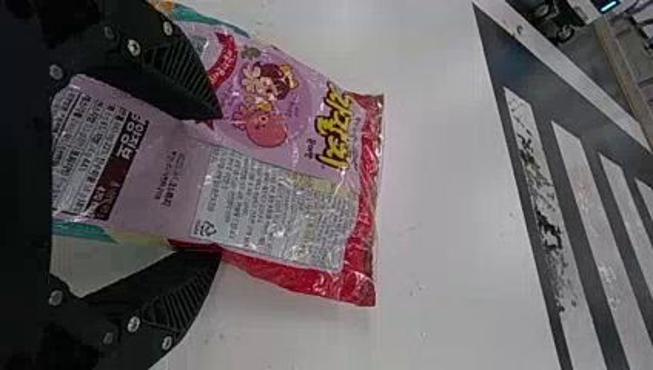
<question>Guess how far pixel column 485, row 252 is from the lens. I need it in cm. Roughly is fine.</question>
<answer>I'd say 37 centimetres.</answer>
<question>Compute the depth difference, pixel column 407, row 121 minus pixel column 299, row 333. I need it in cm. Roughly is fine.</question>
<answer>15 centimetres farther.</answer>
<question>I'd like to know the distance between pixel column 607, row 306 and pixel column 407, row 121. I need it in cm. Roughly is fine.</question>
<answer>About 274 centimetres apart.</answer>
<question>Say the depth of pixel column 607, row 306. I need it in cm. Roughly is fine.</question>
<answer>Roughly 225 centimetres.</answer>
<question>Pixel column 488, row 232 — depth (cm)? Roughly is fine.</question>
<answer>Looks like 38 centimetres.</answer>
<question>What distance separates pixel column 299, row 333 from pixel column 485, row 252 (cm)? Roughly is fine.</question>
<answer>Straight line: 24 centimetres.</answer>
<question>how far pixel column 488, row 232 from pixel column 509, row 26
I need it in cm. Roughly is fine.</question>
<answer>It comes to 356 centimetres.</answer>
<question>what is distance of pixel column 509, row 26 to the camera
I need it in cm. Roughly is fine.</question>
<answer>Looks like 319 centimetres.</answer>
